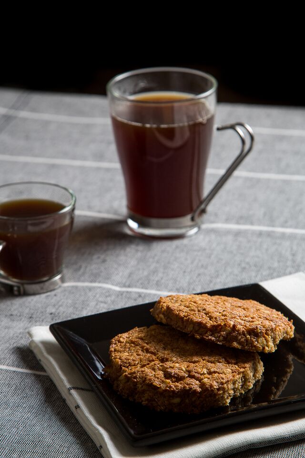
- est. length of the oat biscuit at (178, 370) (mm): 80
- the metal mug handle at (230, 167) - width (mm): 32
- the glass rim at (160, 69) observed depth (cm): 68.9
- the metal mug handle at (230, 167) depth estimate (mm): 663
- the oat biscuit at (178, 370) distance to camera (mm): 488
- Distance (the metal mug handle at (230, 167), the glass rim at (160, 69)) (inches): 3.7
